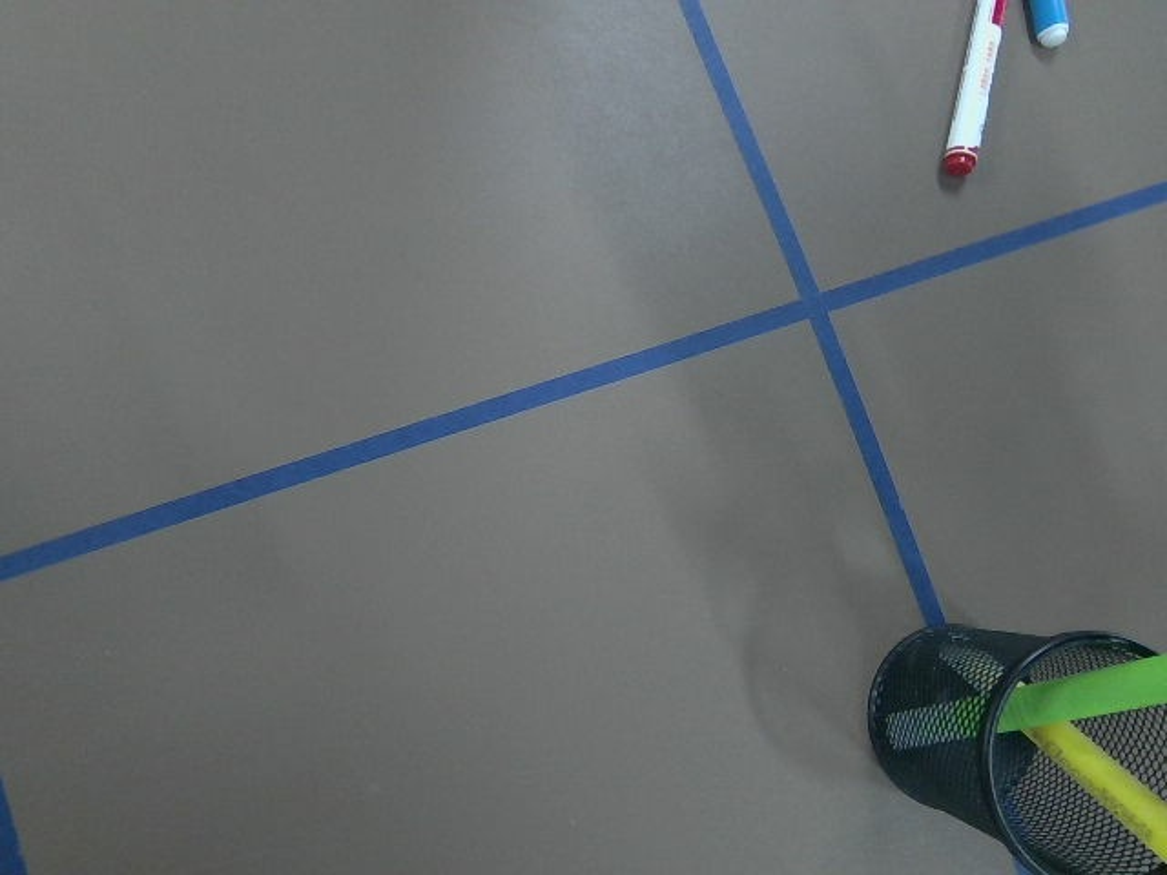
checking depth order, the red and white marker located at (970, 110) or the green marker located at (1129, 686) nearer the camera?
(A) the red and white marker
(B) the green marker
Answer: B
